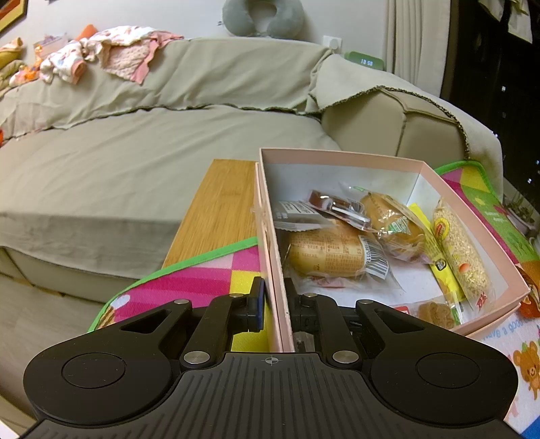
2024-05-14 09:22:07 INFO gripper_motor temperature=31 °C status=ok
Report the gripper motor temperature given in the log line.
31 °C
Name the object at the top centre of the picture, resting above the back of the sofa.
It is a grey, U-shaped neck pillow.
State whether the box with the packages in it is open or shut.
Open at the top.
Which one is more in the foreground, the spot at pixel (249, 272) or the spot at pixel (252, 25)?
The spot at pixel (249, 272).
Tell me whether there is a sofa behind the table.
Yes, there is a sofa behind the table.
